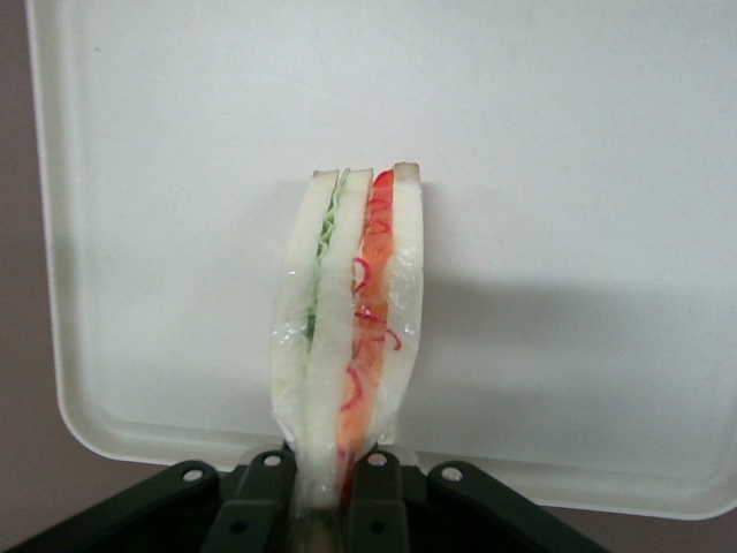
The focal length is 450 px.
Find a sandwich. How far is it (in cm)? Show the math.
Location: (349, 334)
Opposite edges: (272, 334), (418, 344)
Size in pixels = sqrt((418 - 272)^2 + (344 - 334)^2) = 146 px
Actual size: about 4.6 cm
Depth = focal length * actual size / size in pixels = 450 * 4.6 / 146 = 14.2 cm
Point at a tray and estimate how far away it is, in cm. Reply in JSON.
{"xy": [576, 173], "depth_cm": 21.7}
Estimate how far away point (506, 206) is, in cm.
22.2
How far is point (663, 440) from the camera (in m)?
0.24
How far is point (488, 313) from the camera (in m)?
0.23
